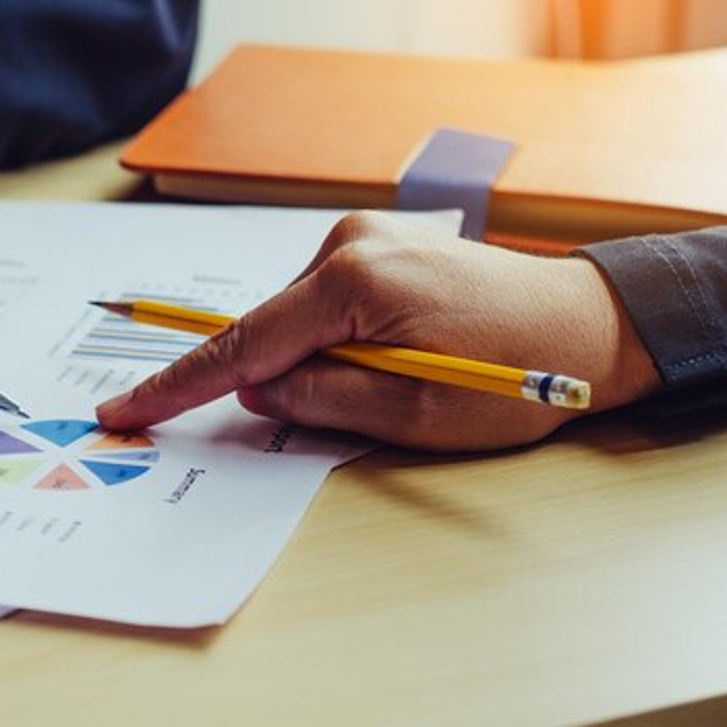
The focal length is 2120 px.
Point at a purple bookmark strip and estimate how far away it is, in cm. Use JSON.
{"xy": [456, 177], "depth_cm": 73.1}
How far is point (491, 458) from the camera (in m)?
0.594
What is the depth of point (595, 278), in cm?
61.6
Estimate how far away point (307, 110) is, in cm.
82.0
